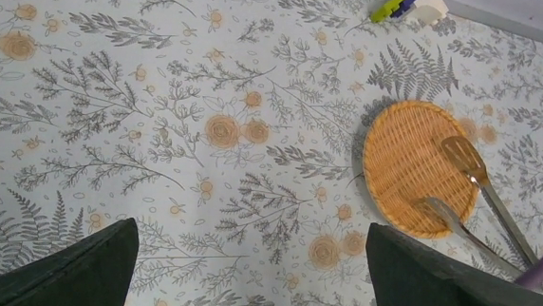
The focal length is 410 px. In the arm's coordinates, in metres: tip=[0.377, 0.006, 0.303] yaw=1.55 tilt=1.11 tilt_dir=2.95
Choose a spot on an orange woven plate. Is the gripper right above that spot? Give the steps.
Orange woven plate: at (410, 173)
Spot straight below the gripper: (161, 256)
Gap right in the picture ≈ 0.307 m
Gap up in the picture ≈ 0.110 m
Picture right, in the arm's axes = (cos(yaw), sin(yaw)) = (cos(1.55), sin(1.55)) = (0.021, 1.000)
Picture up, in the arm's axes = (-sin(yaw), cos(yaw)) = (-1.000, 0.021)
Move = gap right × picture right + gap up × picture up = 0.307 × (0.021, 1.000) + 0.110 × (-1.000, 0.021) = (-0.104, 0.309) m
New position = tip + move = (0.377, 0.006) + (-0.104, 0.309) = (0.273, 0.315) m
Length of the move = √((-0.104)² + 0.309²) = 0.326 m
Lined up (within 0.02 m)? 0.326 ≥ 0.02, so no
